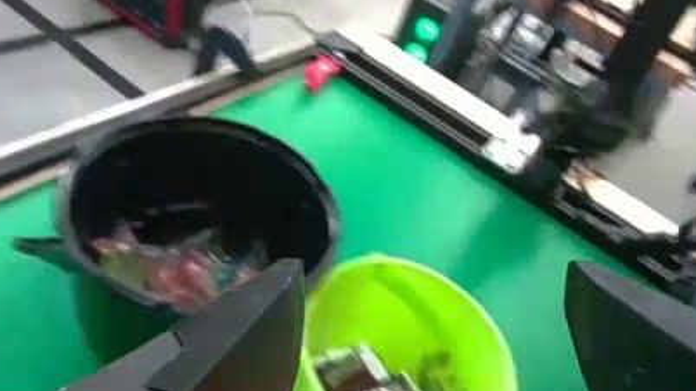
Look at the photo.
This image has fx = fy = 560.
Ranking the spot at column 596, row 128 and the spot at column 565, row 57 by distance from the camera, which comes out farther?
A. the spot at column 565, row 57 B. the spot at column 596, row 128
A
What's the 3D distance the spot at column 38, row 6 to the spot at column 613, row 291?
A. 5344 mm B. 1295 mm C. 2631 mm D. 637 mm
C
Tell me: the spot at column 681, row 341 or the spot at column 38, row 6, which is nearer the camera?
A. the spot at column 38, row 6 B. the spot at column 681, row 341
B
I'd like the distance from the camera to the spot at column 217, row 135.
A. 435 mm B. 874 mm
A
